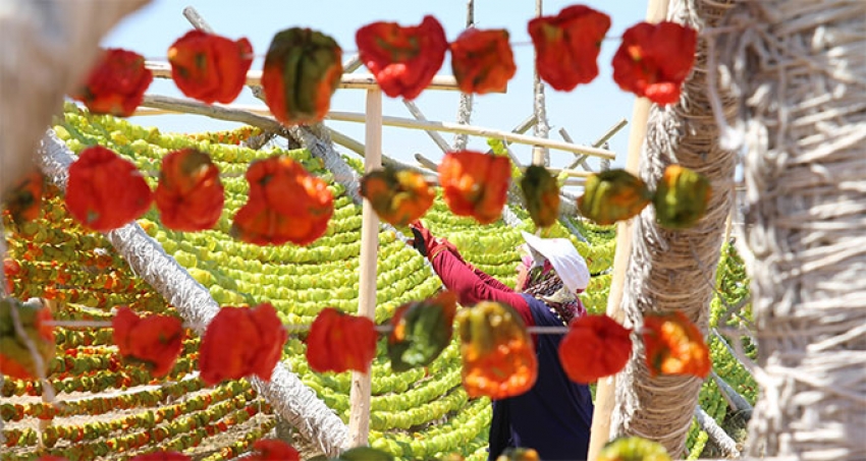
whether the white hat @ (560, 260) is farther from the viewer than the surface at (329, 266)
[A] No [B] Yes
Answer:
A
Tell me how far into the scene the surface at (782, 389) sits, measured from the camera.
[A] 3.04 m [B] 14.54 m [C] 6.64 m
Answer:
A
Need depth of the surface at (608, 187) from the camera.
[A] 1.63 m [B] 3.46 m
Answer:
B
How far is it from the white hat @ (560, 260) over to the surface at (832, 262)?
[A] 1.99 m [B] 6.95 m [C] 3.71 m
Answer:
A
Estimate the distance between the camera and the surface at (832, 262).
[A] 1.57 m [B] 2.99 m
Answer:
B
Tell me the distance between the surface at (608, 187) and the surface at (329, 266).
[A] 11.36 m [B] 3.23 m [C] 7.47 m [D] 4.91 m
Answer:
B
